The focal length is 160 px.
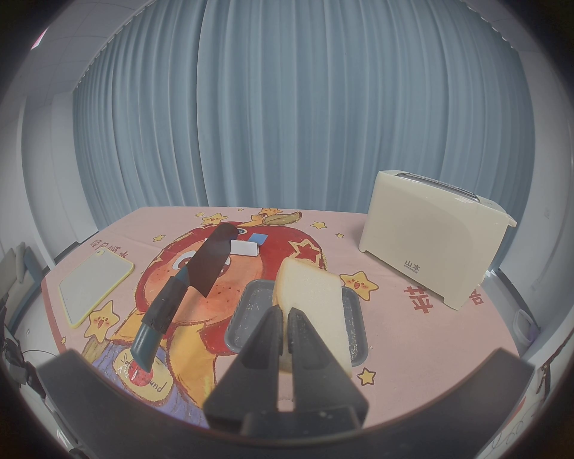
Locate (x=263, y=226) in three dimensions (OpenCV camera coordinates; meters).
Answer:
(-0.061, -0.009, 0.395)

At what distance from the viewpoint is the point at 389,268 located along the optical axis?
247 millimetres

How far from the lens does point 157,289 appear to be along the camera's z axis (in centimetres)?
20.4

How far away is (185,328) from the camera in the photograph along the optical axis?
156 millimetres

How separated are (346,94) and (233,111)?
2.158 ft

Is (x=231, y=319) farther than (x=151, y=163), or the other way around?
(x=151, y=163)

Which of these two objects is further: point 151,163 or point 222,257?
point 151,163

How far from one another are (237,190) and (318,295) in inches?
40.18

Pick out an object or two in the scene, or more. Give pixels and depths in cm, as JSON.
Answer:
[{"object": "bread", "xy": [314, 305], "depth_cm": 9.4}, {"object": "grey tray", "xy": [250, 317], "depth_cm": 17.5}]

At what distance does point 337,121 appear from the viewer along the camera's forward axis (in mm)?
721

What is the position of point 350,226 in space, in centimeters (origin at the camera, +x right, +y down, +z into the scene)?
(16.4, -0.8, 38.4)

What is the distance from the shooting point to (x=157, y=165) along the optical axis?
1020 mm

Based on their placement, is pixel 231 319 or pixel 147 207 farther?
pixel 147 207

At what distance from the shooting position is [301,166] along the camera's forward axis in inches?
34.28

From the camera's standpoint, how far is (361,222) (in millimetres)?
409

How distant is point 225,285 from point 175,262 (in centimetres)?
13.6

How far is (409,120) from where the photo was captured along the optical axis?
62.6 centimetres

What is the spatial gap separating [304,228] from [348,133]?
2.375ft
